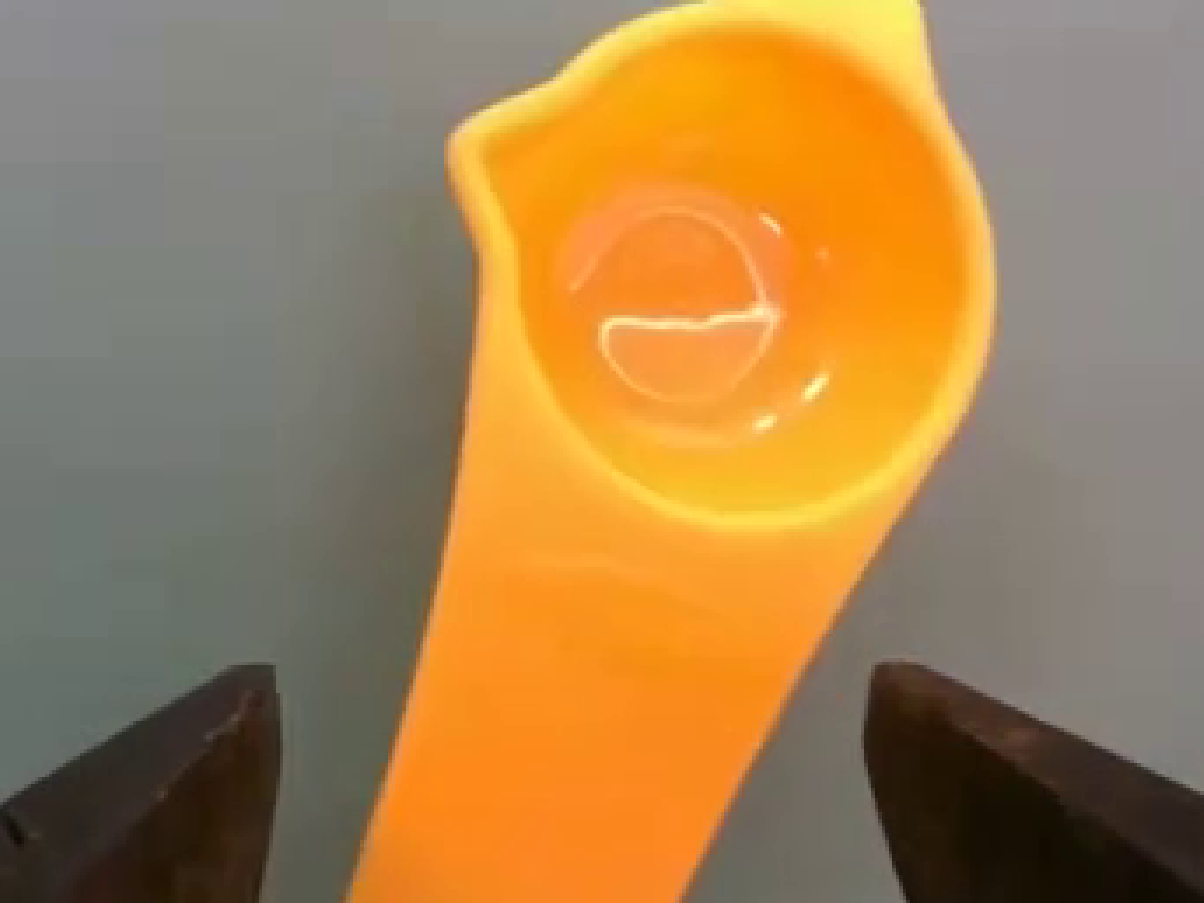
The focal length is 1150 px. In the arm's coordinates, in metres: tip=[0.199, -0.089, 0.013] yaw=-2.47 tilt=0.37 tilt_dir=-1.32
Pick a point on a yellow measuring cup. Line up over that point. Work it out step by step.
Yellow measuring cup: at (677, 509)
Spot straight below the gripper: (596, 729)
Offset right in the picture ≈ 0.003 m
Offset up in the picture ≈ 0.022 m
Picture right, in the arm's axes = (cos(yaw), sin(yaw)) = (cos(-2.47), sin(-2.47)) = (-0.783, -0.622)
Picture up, in the arm's axes = (-sin(yaw), cos(yaw)) = (0.622, -0.783)
Move = offset right × picture right + offset up × picture up = 0.003 × (-0.783, -0.622) + 0.022 × (0.622, -0.783) = (0.011, -0.019) m
Goal = tip + move = (0.199, -0.089) + (0.011, -0.019) = (0.210, -0.108) m
Distance to move = √(0.011² + (-0.019)²) = 0.022 m
Already lined up (within 0.02 m)? 0.022 ≥ 0.02, so no
